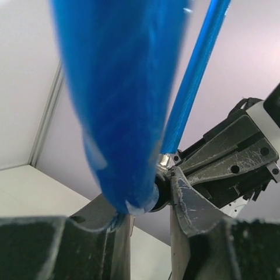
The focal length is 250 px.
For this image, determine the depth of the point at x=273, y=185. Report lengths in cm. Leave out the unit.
82.4
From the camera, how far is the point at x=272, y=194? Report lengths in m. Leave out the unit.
0.826
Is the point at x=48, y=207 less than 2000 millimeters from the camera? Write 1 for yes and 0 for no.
1
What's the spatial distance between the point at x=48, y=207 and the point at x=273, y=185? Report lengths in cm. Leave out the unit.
76.1
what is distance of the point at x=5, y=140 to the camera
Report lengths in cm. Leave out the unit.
95.4
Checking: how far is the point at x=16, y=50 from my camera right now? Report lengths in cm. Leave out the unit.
83.4
